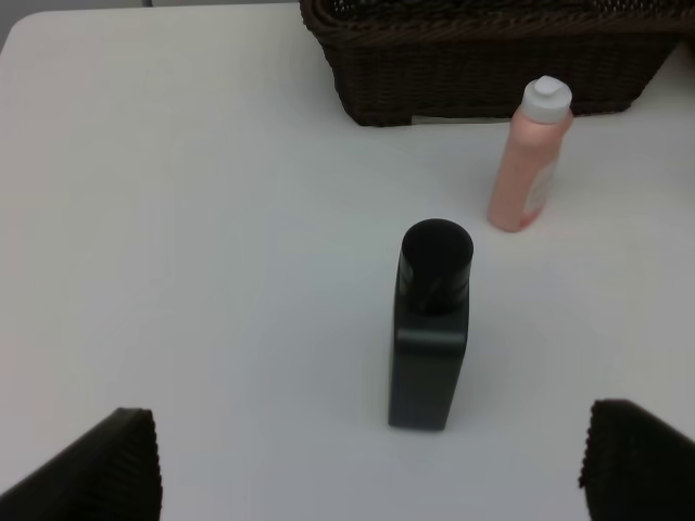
Which border of the frame, right or left, lies furthest from the pink bottle at pixel x=541, y=119?
[A] left
[B] right
-> A
Which way should the pink bottle at pixel x=541, y=119 slide to get farther from the centre of the photo, left or right?
[A] right
[B] left
-> A
